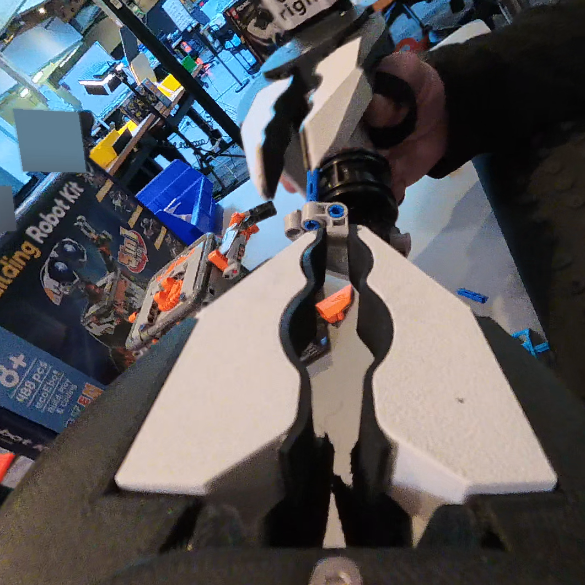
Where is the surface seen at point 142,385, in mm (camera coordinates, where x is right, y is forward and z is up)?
(-26, 83, -16)

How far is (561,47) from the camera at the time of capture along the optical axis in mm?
284

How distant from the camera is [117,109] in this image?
10.817 feet

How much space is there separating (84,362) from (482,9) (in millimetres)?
2247

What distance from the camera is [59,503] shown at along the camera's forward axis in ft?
0.217

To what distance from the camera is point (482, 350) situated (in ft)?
0.272

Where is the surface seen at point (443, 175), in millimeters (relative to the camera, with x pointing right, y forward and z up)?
(116, 325, 91)

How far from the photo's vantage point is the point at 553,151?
0.305 metres

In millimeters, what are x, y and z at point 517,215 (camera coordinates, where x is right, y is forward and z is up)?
(161, 297, 56)

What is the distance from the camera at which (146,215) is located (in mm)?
621

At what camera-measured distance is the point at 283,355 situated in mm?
86

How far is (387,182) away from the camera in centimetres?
15.5

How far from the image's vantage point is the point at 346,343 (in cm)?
37.3

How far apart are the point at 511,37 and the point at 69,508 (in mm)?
367
